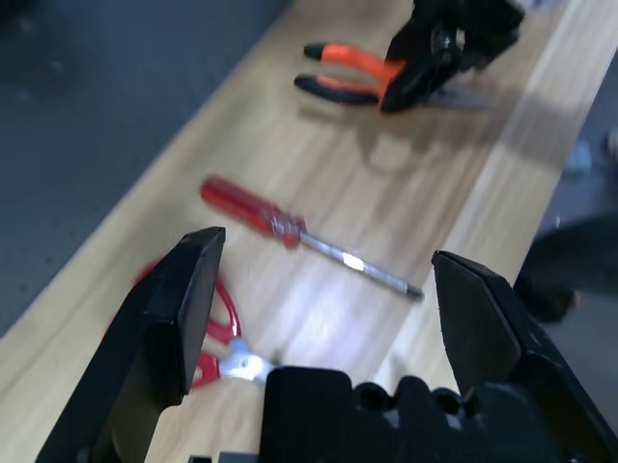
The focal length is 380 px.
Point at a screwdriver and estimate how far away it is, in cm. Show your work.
Pixel: (224, 195)
Opposite edges: (202, 185), (422, 296)
Size in pixels = √((422 − 202)² + (296 − 185)²) = 246 px
True size ≈ 18.3 cm
Depth = focal length × true size ÷ size in pixels = 380 × 18.3 ÷ 246 = 28.3 cm
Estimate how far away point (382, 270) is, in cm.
26.8
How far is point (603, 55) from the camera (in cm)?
30.7
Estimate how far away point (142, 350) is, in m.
0.075
